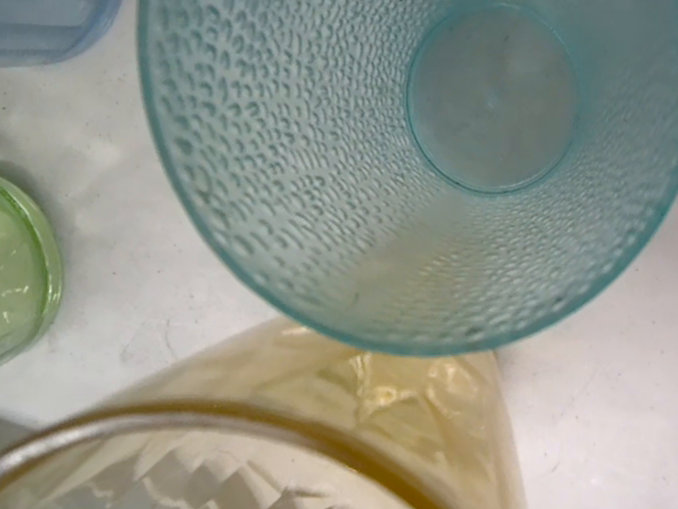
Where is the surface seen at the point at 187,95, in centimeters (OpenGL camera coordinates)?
(-2.0, 2.2, -10.9)

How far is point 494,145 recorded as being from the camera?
0.653 ft

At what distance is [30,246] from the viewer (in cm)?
24.0

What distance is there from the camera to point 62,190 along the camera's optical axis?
245 millimetres

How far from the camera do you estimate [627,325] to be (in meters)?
0.195

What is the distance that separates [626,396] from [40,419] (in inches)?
7.63

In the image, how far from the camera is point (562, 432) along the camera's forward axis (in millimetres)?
207

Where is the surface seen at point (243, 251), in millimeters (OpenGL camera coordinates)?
(-12, 1, -105)

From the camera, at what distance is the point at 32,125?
24.5 centimetres

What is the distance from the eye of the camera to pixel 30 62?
0.224 meters

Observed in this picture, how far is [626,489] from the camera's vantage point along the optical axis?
0.666 feet

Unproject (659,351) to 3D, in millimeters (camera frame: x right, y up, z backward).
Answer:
(100, -29, -193)

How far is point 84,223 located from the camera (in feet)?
0.802
